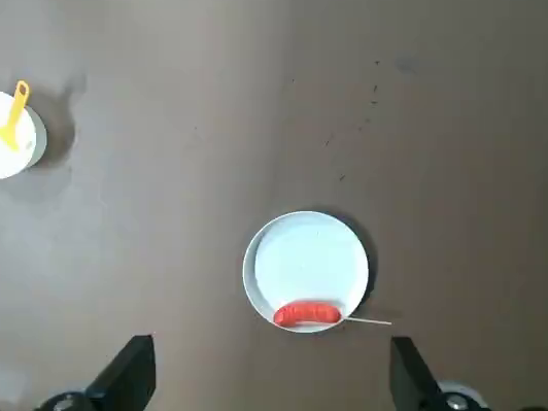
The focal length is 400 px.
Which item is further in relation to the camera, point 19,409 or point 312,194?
point 19,409

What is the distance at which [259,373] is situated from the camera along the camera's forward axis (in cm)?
62.7

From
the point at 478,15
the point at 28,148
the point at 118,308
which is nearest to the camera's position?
the point at 478,15

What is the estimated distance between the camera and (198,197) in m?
0.597

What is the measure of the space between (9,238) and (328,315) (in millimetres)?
492

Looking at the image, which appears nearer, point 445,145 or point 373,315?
point 445,145

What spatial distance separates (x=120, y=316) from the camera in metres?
0.629

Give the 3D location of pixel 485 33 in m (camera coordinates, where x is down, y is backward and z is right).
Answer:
(-0.244, -0.542, 0.300)

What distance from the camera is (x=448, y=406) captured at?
9.2cm

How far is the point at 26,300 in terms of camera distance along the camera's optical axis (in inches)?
24.97

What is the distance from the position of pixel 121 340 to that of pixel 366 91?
53.0cm

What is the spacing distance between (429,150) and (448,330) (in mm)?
277

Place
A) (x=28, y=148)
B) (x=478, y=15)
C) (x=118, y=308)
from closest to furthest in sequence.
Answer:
(x=478, y=15), (x=28, y=148), (x=118, y=308)

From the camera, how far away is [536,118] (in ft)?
1.810

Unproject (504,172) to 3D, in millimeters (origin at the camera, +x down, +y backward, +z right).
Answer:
(-48, -565, 338)

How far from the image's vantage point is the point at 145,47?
573 millimetres

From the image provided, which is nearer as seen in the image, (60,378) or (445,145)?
(445,145)

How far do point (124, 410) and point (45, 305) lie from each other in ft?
1.993

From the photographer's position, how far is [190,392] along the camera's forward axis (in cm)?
63.8

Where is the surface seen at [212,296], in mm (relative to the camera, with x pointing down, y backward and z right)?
(138, -616, -93)

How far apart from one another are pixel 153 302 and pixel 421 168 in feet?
1.479

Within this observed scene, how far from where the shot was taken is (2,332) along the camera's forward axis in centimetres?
64.3

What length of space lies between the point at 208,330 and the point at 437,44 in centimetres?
54.1
